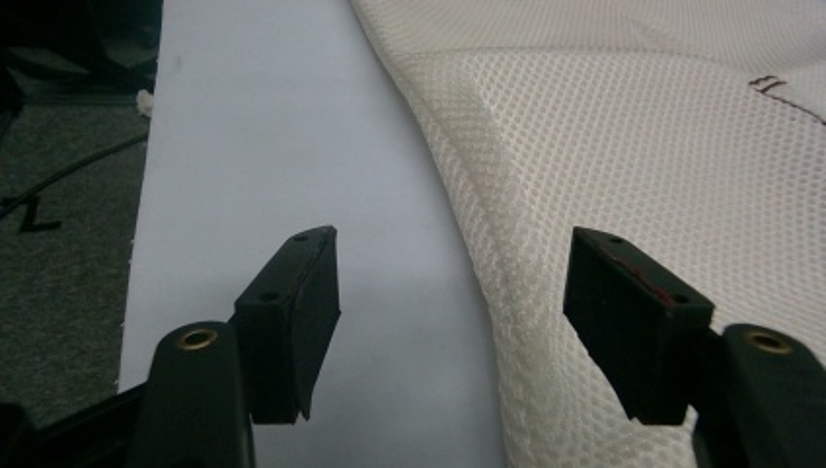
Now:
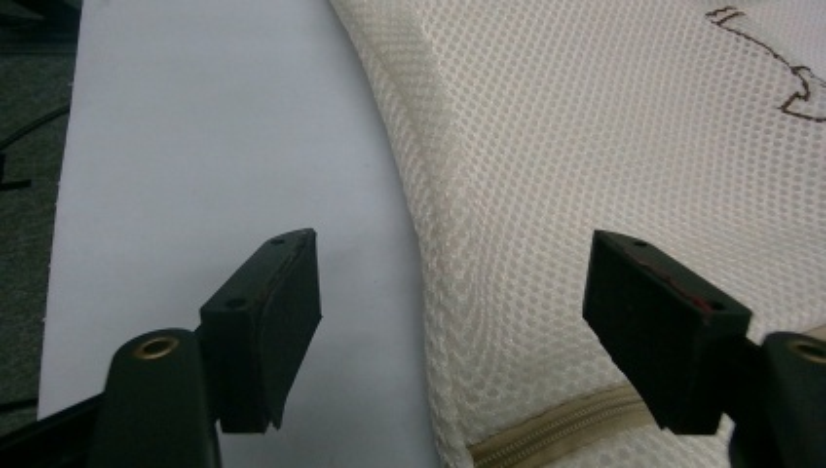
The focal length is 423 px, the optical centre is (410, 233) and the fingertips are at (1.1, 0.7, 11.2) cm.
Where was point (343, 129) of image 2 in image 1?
[406, 191]
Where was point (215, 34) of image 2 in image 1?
[277, 96]
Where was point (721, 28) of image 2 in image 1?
[766, 96]
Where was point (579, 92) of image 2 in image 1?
[633, 157]
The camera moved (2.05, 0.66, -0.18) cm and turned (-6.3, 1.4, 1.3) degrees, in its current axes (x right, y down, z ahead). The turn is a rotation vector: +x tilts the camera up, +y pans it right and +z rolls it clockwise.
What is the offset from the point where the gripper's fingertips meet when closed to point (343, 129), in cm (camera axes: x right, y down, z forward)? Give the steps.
In image 1: (406, 191)
Lens distortion: small
Without the rotation = (406, 191) rotated by (6.3, -1.4, -1.3) degrees = (394, 144)
Disparity in x = 394 − 343 = 51 px
Pixels from centre = 394 − 410 = -16 px
Depth = (focal length × move right − pixels from centre × move ahead) ÷ disparity = (423 × 2.05 − (-16) × (-0.18)) ÷ 51 = (867.15 − 2.88) ÷ 51 = 864.27 ÷ 51 = 16.9 cm
Right of the camera = (x − centre x) × depth ÷ focal length = (343 − 410) × 16.9 ÷ 423 = -2.7 cm
Down from the camera = (y − centre y) × depth ÷ focal length = (129 − 233) × 16.9 ÷ 423 = -4.2 cm
From the fingertips = (right, down, depth) − fingertips = (-2.7, -4.2, 16.9) − (1.1, 0.7, 11.2) = (-3.8, -4.9, 5.7) cm
Between the fingers? no
